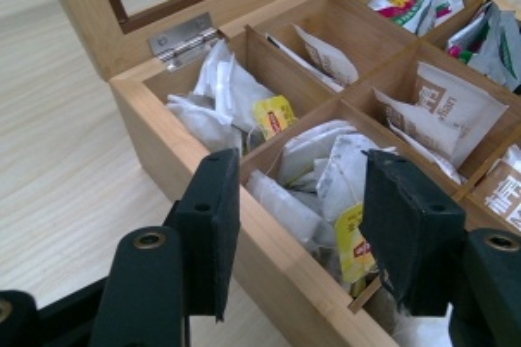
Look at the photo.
1. Between the metal hinge located at (187, 40) and the yellow tag located at (354, 251), which is nearer the lens?
yellow tag
2. gripper aperture needed for the metal hinge located at (187, 40), in inches? Leave out the unit.
0.7
